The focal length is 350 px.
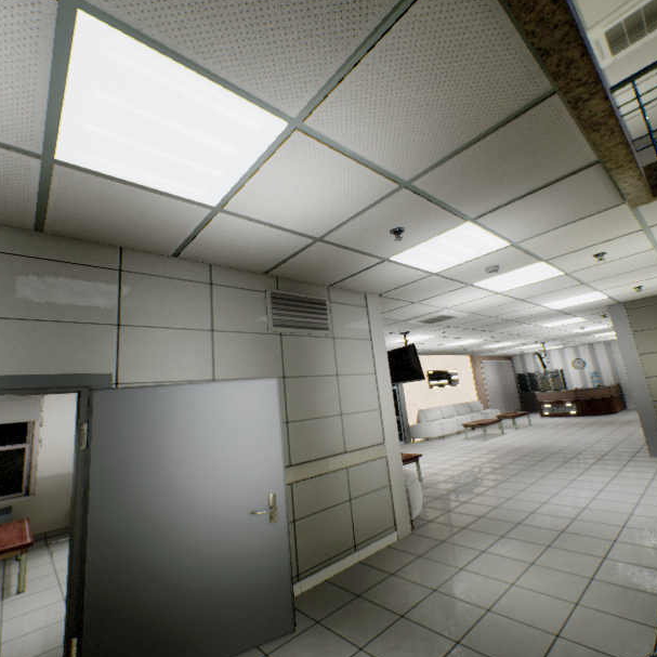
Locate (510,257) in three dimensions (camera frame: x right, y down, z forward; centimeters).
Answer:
(222, -88, 425)

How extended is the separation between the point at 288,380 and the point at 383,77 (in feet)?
9.72

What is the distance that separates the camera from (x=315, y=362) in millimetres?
4220

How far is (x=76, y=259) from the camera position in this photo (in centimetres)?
278

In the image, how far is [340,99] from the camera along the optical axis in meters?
1.75

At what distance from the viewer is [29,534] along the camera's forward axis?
4.41 meters

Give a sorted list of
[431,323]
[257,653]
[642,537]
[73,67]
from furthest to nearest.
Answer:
[431,323], [642,537], [257,653], [73,67]

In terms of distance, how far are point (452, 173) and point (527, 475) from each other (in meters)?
6.61

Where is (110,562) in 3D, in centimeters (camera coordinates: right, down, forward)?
(-151, 162, 241)

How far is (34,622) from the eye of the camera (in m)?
3.36

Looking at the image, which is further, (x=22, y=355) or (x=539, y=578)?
(x=539, y=578)

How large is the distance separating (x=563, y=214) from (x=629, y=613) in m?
3.30

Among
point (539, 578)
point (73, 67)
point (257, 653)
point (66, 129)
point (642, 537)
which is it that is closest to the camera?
point (73, 67)

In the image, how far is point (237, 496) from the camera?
9.36ft

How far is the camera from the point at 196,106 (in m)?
1.70

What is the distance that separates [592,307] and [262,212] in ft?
28.3

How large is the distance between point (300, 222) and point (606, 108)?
2054mm

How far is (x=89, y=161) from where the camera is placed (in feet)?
6.50

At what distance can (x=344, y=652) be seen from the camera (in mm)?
2580

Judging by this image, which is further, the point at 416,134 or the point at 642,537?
the point at 642,537

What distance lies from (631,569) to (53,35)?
18.1ft

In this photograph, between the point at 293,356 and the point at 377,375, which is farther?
the point at 377,375

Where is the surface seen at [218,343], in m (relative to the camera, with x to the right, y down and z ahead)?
(-1.10, 0.15, 3.44)
